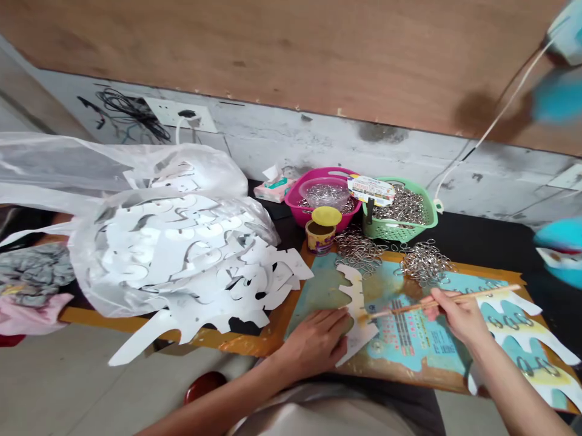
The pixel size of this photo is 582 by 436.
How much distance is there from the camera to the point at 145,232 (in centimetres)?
37.4

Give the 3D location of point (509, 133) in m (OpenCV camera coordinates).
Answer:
(0.493, -0.264, 0.318)

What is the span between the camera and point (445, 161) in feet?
1.438

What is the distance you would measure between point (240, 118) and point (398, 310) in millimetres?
724

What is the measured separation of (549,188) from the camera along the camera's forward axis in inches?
14.39

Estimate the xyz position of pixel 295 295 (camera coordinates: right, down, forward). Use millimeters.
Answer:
(12, 214, 408)

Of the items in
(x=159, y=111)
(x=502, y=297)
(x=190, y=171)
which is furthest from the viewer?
(x=159, y=111)

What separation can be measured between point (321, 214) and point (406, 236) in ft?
0.815

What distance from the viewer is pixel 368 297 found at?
37.9 cm

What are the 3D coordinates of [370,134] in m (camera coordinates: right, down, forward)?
(0.207, -0.294, 0.468)

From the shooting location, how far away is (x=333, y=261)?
463 mm

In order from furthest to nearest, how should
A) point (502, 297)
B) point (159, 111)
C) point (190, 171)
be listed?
point (159, 111), point (190, 171), point (502, 297)

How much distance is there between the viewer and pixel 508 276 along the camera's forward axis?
0.362m

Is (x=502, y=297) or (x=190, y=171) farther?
(x=190, y=171)

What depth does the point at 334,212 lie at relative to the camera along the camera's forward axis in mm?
416

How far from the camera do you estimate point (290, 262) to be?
45.2cm

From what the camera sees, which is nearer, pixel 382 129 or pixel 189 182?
pixel 382 129

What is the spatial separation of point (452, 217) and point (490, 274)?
32.16 inches

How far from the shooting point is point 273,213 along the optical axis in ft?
2.093

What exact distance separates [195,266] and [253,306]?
14.9 centimetres

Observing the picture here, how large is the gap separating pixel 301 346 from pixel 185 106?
31.18 inches

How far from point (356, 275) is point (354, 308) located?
0.292ft
